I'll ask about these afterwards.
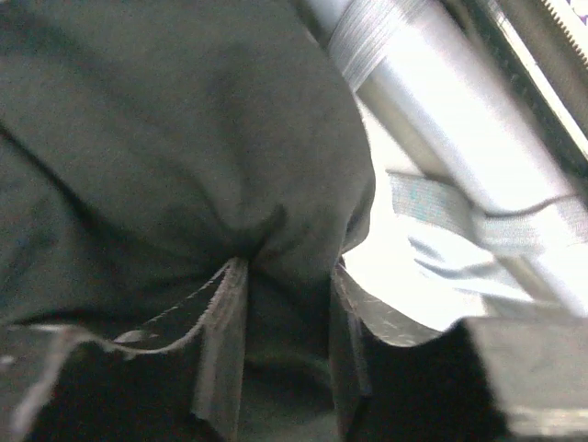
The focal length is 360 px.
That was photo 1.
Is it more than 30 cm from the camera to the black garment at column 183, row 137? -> no
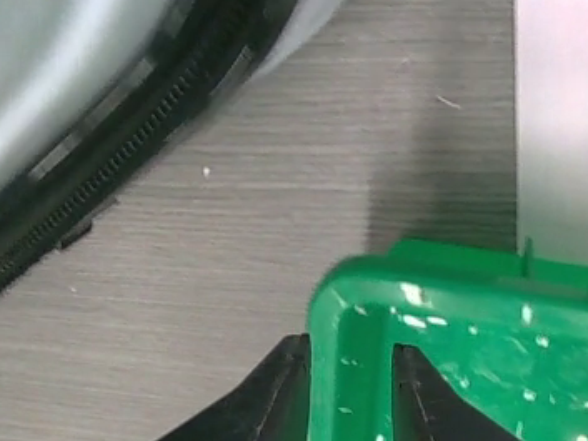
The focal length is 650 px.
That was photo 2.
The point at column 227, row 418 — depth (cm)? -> 9.5
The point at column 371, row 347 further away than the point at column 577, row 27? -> yes
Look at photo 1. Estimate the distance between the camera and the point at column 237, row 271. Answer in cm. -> 12.6
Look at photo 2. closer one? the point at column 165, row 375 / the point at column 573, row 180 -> point at column 573, row 180
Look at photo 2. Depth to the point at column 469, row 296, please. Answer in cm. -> 17.5
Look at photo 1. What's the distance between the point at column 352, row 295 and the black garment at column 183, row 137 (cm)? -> 7.9
